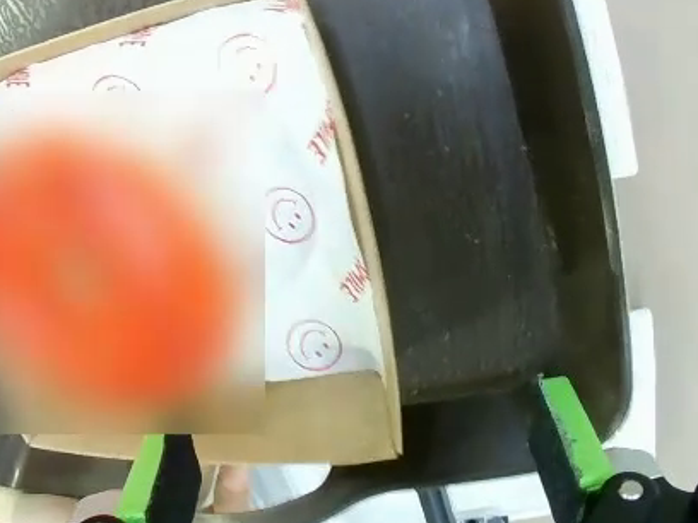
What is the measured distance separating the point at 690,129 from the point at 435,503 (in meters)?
0.29

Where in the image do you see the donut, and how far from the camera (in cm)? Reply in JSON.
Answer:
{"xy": [91, 274], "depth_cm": 15.0}

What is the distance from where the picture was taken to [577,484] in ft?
0.34

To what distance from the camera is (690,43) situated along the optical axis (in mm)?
338

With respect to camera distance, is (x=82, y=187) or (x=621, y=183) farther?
(x=621, y=183)

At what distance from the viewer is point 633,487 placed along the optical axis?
3.69 inches

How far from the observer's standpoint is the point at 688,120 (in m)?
0.36

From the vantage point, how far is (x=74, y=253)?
14.9 cm

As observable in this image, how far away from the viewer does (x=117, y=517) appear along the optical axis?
0.10 metres

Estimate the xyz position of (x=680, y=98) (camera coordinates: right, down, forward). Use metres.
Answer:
(0.217, -0.102, 0.354)

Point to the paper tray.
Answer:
(331, 274)

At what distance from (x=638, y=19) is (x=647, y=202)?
4.79 inches

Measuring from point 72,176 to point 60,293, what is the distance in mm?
32

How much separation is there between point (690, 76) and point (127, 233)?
0.36 metres

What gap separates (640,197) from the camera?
0.39m

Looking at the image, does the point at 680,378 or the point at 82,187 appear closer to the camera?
the point at 82,187

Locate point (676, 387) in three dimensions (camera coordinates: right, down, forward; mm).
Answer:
(262, 102, 443)

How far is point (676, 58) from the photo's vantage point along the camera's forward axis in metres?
0.34
